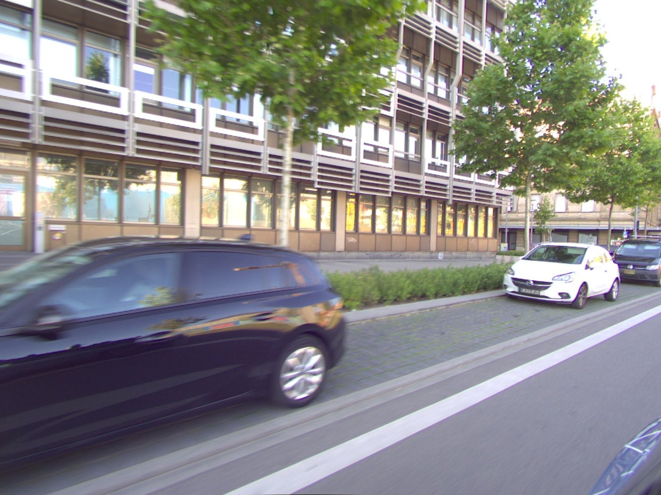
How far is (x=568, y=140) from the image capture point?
13062 mm

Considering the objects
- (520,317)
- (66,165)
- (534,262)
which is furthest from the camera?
(66,165)

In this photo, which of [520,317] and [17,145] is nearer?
[520,317]

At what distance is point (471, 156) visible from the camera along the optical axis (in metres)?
16.6

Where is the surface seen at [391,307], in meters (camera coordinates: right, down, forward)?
(1.20, 1.14, 8.21)

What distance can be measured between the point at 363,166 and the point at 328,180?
235 cm

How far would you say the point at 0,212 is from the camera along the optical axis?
11635 mm

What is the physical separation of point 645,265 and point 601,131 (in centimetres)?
710

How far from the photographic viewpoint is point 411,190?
2175 cm

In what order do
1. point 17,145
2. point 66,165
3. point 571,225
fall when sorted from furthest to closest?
1. point 571,225
2. point 66,165
3. point 17,145

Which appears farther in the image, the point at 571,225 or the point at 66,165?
the point at 571,225

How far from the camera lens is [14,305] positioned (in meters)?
2.33

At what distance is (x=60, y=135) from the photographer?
11.5 meters

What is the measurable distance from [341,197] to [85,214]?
11075 millimetres

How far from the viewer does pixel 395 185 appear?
2254 cm

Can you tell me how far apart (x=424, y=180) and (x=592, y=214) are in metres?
38.4

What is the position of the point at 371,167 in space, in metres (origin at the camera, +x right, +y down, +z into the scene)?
(1.92, -3.69, 19.72)

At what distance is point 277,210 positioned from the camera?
1808 centimetres

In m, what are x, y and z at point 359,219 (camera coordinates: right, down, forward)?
(1.44, -1.36, 20.92)

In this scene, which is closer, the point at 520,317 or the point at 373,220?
the point at 520,317

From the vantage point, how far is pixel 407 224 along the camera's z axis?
2360cm

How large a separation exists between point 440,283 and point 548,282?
7.73ft

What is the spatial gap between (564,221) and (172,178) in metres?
50.2
